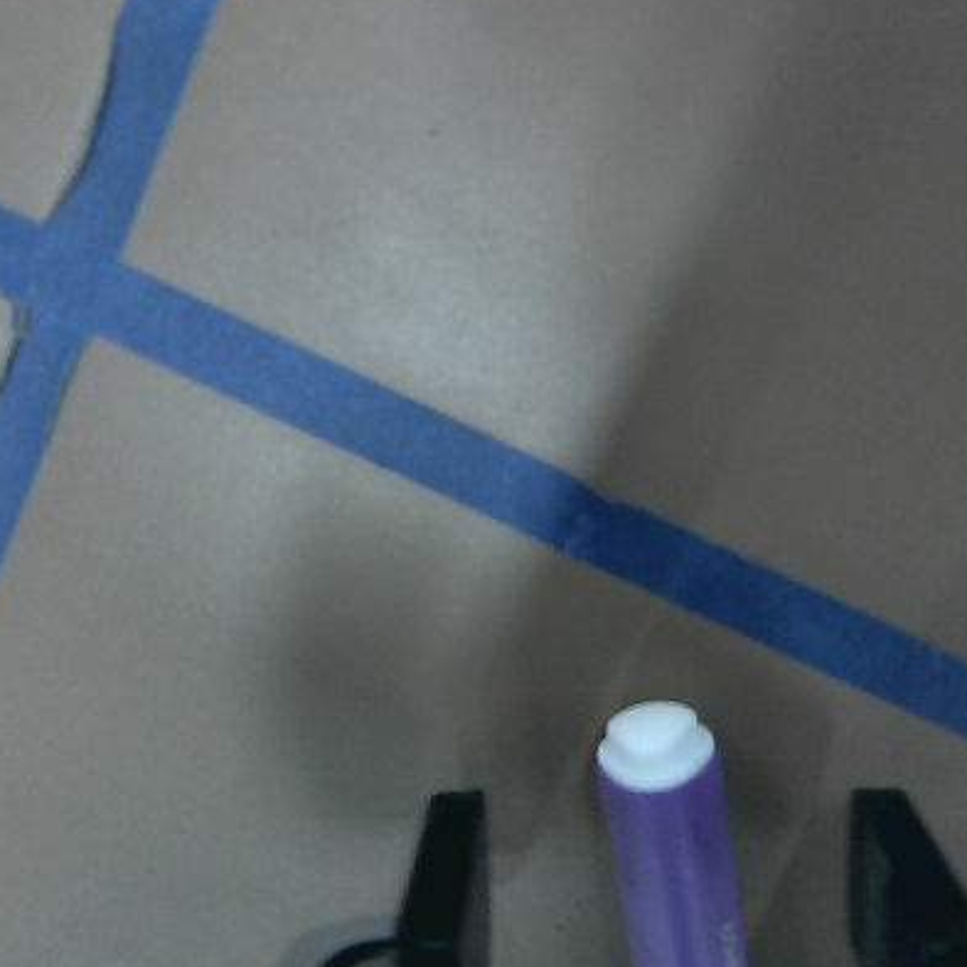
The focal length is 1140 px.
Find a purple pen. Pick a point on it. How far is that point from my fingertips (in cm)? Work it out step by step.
Where the fingertips would meet: pixel (665, 854), depth ≈ 16.0 cm
Purple pen: pixel (660, 773), depth ≈ 14.0 cm
Forward = object depth - fingertip depth = 14.0 - 16.0 = -2.0 cm
Right of the fingertips ≈ -0.2 cm
Down from the fingertips ≈ -1.7 cm
Distance = √(forward² + right² + down²) = √((-2.0)² + (-0.2)² + (-1.7)²) = 2.6 cm
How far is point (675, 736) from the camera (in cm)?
14.2
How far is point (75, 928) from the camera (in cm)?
15.8
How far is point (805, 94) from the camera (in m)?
0.131
